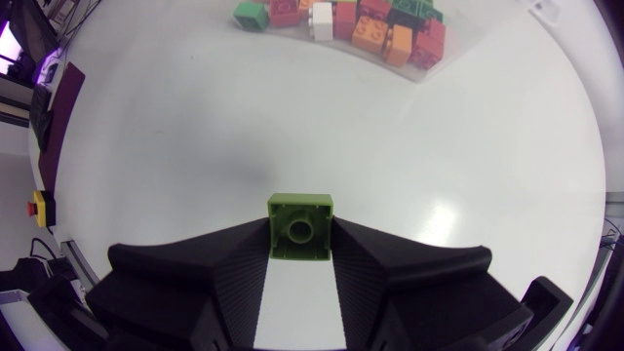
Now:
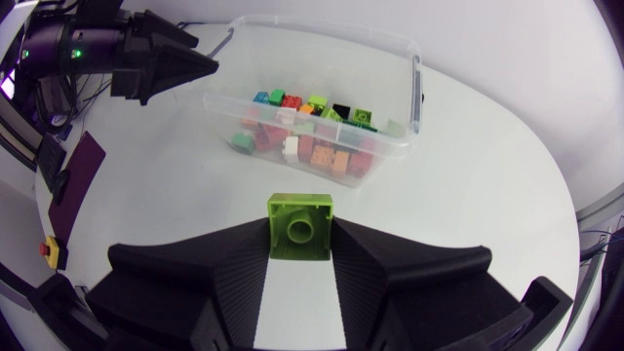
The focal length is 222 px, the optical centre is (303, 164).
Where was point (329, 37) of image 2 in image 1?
out of view
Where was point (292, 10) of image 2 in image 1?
out of view
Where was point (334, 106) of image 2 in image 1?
out of view
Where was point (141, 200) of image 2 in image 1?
[117, 116]
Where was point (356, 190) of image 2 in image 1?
[419, 86]
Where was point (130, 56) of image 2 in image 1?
out of view
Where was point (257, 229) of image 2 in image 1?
on the gripper
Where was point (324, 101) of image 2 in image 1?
out of view
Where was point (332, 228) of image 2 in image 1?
on the gripper
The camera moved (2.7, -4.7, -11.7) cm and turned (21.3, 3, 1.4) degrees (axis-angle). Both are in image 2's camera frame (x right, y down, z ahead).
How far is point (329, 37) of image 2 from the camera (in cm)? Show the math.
Same point in image 1: out of view, so can't triangulate
Depth ~ 28.1 cm
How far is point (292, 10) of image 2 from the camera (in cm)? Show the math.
Same point in image 1: out of view, so can't triangulate
Depth ~ 50.6 cm
